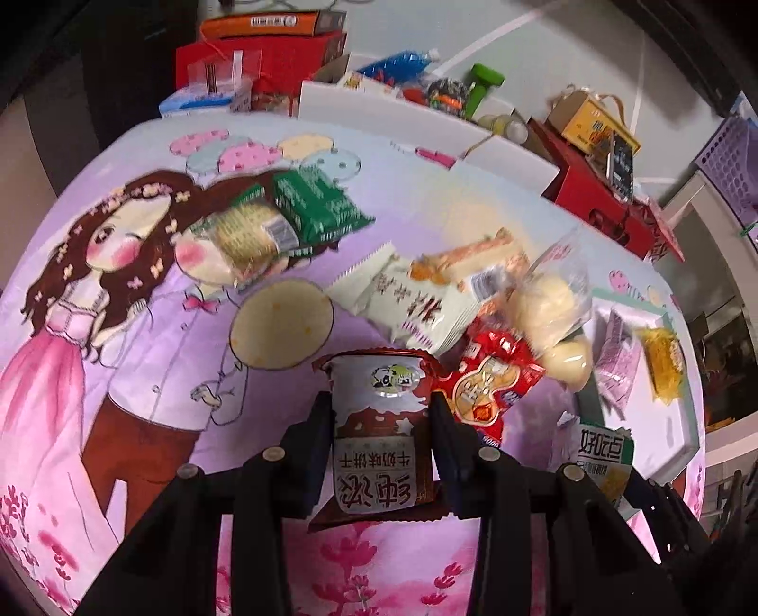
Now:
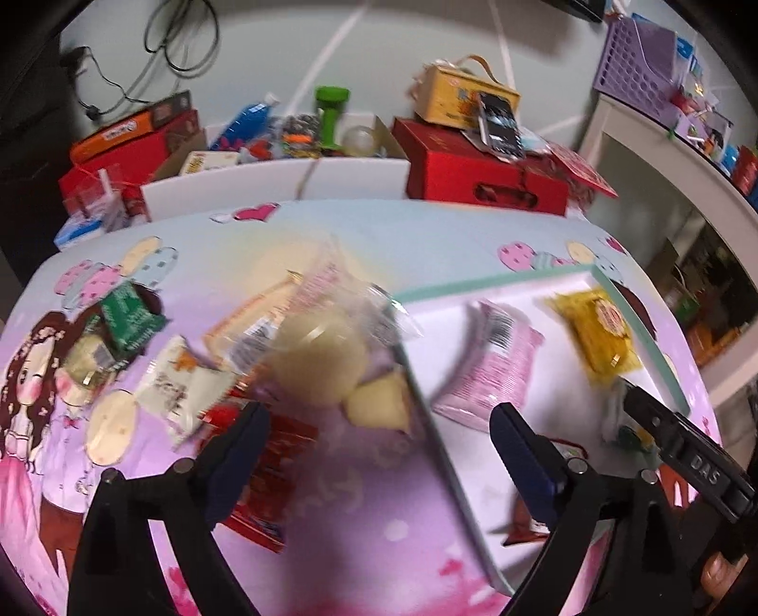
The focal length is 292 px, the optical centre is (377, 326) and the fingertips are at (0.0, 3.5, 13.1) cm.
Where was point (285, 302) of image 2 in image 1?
[516, 257]
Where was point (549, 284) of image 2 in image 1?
[641, 315]
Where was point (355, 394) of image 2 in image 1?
[554, 348]
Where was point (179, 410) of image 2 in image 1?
[430, 321]
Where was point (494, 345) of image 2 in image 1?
[626, 344]
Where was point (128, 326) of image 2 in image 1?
[329, 212]
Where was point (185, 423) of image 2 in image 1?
[434, 336]
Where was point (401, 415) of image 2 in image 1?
[583, 373]
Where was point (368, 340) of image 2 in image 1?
[584, 312]
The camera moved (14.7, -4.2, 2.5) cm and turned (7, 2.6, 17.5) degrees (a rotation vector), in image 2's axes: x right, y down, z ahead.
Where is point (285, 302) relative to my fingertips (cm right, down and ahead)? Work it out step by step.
Same point in image 1: (516, 257)
Lens distortion: too large to triangulate
Estimated depth ≈ 19.7 cm
Right of the camera ≈ -6.5 cm
Down from the camera ≈ -1.7 cm
From the fingertips = (right, down, depth) - fingertips = (-6.5, -1.7, 19.7) - (0.0, 3.5, 13.1) = (-6.5, -5.2, 6.6) cm
If I closed now, would that point be between the fingertips? no
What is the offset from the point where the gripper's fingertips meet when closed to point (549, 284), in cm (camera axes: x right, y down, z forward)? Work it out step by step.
Same point in image 1: (641, 315)
Lens distortion: too large to triangulate
Estimated depth ≈ 28.7 cm
Right of the camera ≈ 19.4 cm
Down from the camera ≈ -4.7 cm
From the fingertips = (right, down, depth) - fingertips = (19.4, -4.7, 28.7) - (0.0, 3.5, 13.1) = (19.4, -8.2, 15.6) cm
If I closed now, would that point be between the fingertips? no
